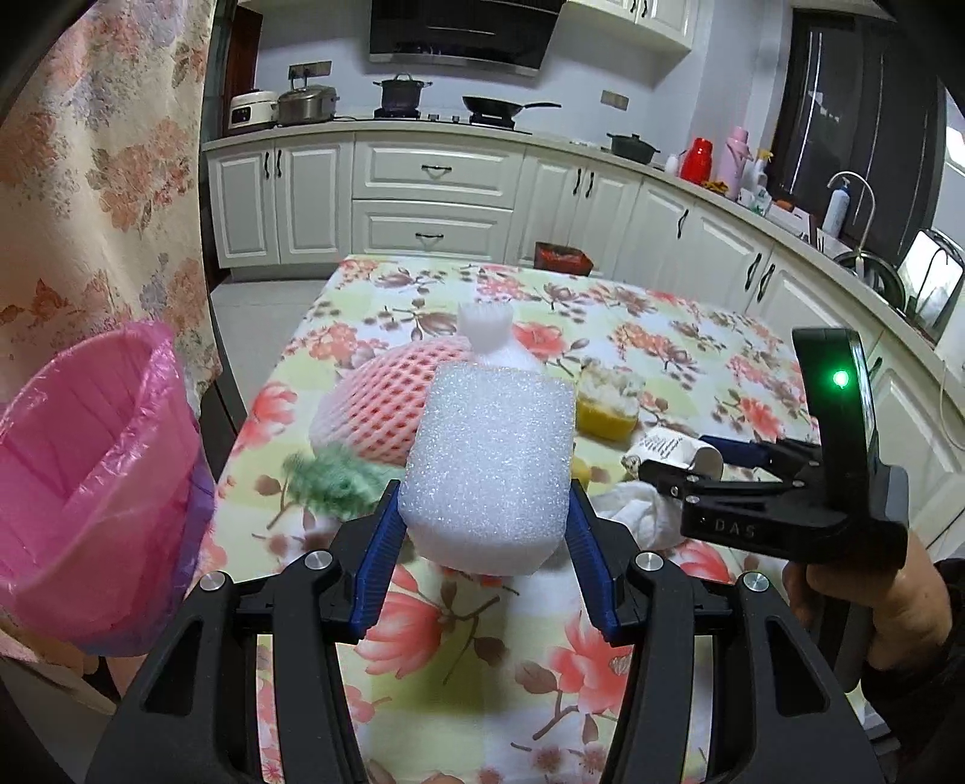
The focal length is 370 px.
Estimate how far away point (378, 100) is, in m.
1.42
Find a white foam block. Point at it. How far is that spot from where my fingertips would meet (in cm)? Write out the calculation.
Where the fingertips would meet: at (484, 496), depth: about 13.1 cm
White foam block: at (484, 496), depth: about 10.5 cm
Forward = object depth - fingertip depth = 10.5 - 13.1 = -2.6 cm
Right of the fingertips: about 0.0 cm
Down from the fingertips: about -0.7 cm
Straight-line distance = sqrt(forward^2 + right^2 + down^2) = sqrt((-2.6)^2 + 0.0^2 + (-0.7)^2) = 2.7 cm
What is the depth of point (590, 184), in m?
1.45
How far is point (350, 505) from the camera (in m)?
0.19
